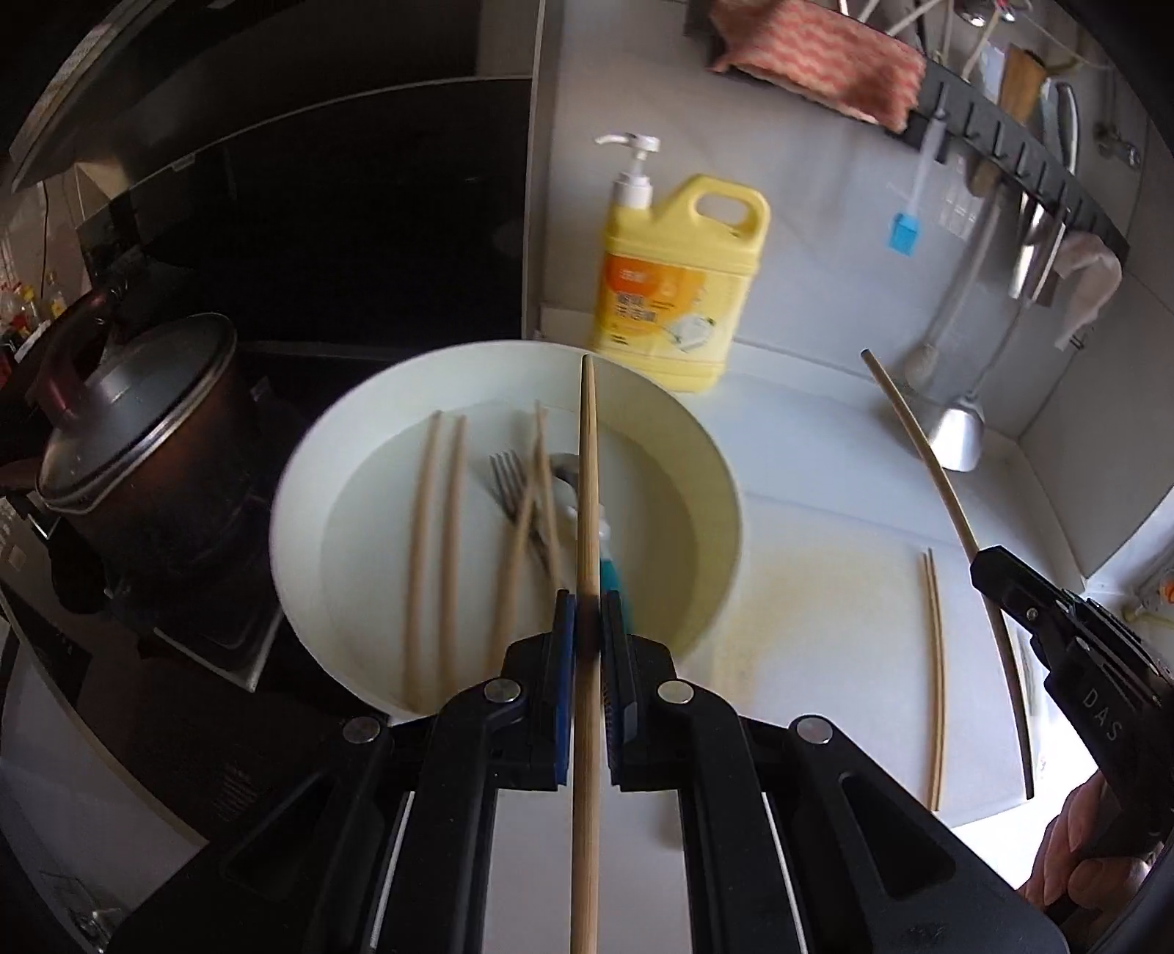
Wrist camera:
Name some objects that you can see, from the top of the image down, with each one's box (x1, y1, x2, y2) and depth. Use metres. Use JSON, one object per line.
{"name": "yellow detergent bottle", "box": [592, 134, 770, 391], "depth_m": 0.346}
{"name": "metal ladle", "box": [927, 298, 1030, 472], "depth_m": 0.400}
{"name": "metal fork", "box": [489, 449, 550, 574], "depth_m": 0.324}
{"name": "spoon with teal handle", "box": [550, 453, 629, 631], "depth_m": 0.322}
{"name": "white cutting board", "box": [682, 496, 1023, 824], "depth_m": 0.285}

